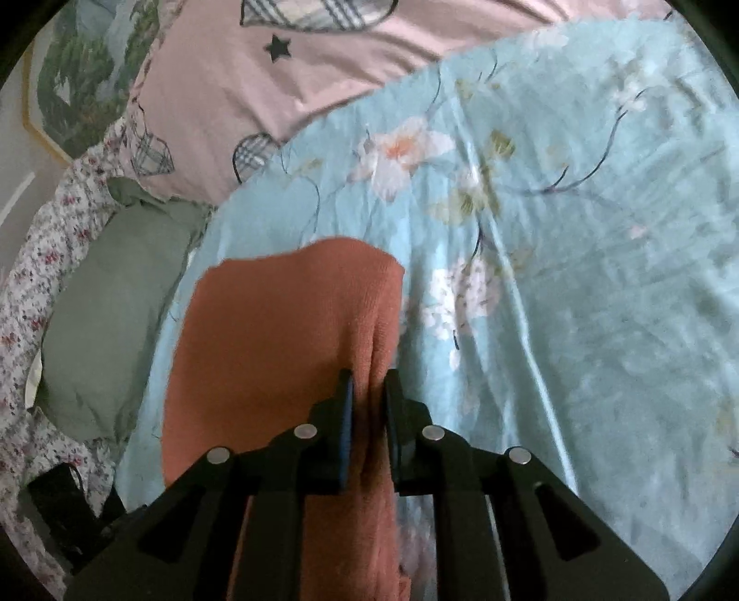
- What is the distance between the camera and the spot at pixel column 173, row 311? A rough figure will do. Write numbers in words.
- Nineteen inches.
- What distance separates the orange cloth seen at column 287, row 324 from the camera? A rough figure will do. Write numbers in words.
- Six inches.
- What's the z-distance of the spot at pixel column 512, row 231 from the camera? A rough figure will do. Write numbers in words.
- Six inches.
